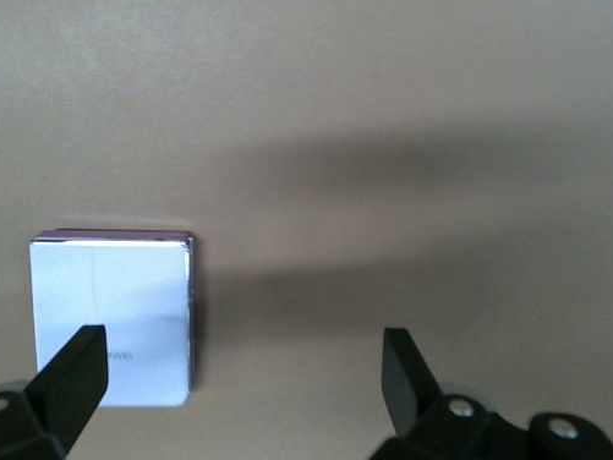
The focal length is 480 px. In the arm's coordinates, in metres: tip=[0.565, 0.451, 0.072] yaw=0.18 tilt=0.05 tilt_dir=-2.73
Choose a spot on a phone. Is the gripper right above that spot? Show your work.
Phone: at (113, 313)
Spot straight below the gripper: (264, 269)
Gap right in the image ≈ -0.072 m
Gap up in the image ≈ -0.017 m
Image right, in the arm's axes = (cos(yaw), sin(yaw)) = (cos(0.18), sin(0.18)) = (0.984, 0.179)
Image up, in the arm's axes = (-sin(yaw), cos(yaw)) = (-0.179, 0.984)
Move = gap right · image right + gap up · image up = -0.072 · (0.984, 0.179) + (-0.017) · (-0.179, 0.984) = (-0.068, -0.030) m
Target = tip + move = (0.565, 0.451) + (-0.068, -0.030) = (0.497, 0.421) m
Length of the move = √((-0.068)² + (-0.030)²) = 0.074 m
Lined up (within 0.02 m)? 0.074 ≥ 0.02, so no
